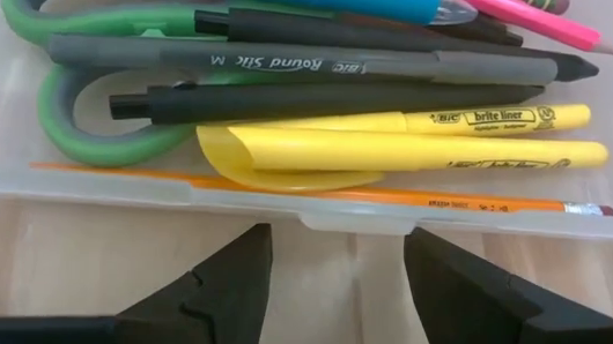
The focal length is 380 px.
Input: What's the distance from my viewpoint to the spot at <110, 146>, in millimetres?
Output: 103 millimetres.
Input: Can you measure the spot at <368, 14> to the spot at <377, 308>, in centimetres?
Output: 9.3 centimetres.
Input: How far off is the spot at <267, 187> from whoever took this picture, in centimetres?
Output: 10.5 centimetres.
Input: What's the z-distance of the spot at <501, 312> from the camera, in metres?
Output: 0.062 metres.
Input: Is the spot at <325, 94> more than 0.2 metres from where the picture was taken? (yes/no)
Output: No.
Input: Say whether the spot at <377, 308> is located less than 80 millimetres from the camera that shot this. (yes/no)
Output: No.
